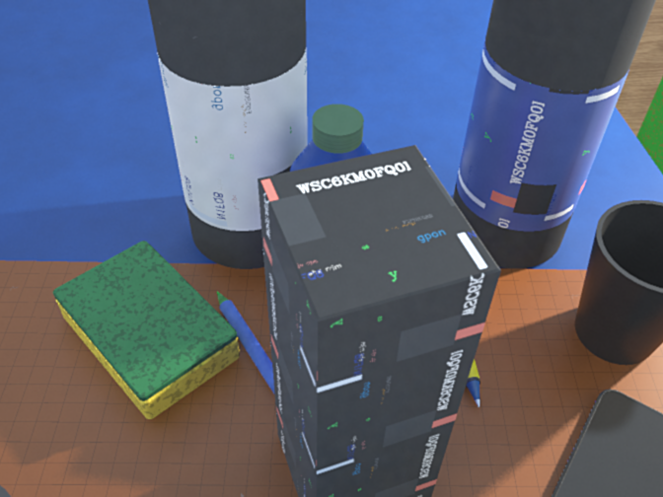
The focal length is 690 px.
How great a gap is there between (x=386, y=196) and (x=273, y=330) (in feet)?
0.32

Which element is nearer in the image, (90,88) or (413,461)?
(413,461)

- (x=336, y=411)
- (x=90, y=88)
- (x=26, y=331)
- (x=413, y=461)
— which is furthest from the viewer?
(x=90, y=88)

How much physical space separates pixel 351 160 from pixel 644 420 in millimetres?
270

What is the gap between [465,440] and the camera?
16.11 inches

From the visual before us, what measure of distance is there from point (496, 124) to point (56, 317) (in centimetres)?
31.5

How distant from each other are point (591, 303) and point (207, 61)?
0.893 feet

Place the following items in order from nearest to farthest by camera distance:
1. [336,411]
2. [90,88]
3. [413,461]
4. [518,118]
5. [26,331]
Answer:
1. [336,411]
2. [413,461]
3. [518,118]
4. [26,331]
5. [90,88]

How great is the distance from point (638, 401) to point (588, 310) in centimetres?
6.3

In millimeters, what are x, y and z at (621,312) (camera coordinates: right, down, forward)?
(173, 38, 405)

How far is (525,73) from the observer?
39.1cm

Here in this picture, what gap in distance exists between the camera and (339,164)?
26.5cm

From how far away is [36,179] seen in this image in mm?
560

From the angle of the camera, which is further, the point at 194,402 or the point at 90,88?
the point at 90,88

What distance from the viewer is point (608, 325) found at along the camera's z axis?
42.2cm

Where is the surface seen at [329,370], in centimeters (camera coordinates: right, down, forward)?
(-0.1, 4.2, 23.9)

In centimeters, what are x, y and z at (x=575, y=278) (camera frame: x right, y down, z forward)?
(17.8, 2.2, 49.7)

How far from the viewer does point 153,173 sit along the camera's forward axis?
569 millimetres

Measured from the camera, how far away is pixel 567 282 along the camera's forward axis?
0.49m

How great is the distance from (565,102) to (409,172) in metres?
0.18

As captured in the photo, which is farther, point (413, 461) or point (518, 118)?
point (518, 118)

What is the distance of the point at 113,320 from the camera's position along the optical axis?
0.43m

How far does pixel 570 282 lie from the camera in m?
0.49
